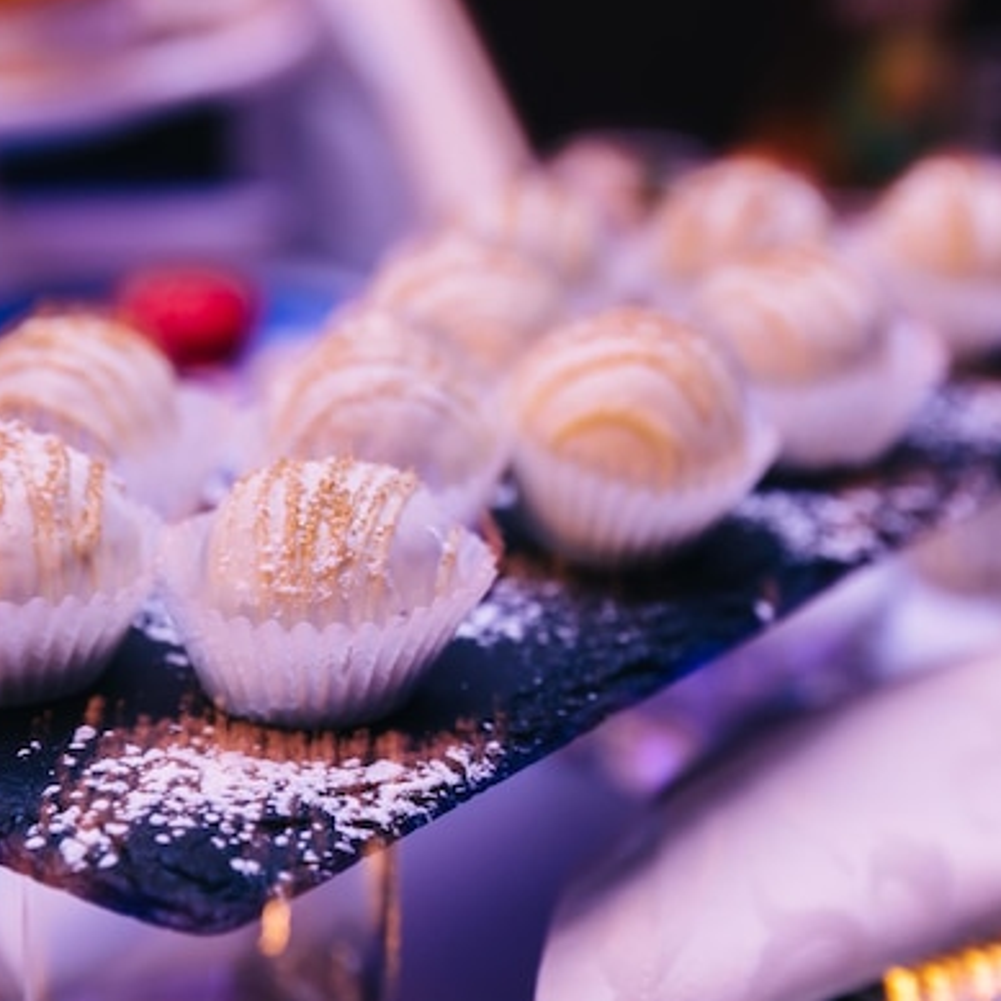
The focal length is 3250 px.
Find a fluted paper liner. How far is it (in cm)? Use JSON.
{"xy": [310, 649], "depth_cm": 41.2}
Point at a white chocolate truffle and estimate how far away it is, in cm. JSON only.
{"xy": [631, 438], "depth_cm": 46.8}
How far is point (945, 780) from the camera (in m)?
0.459
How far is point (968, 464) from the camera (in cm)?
52.3
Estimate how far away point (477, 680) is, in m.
0.435
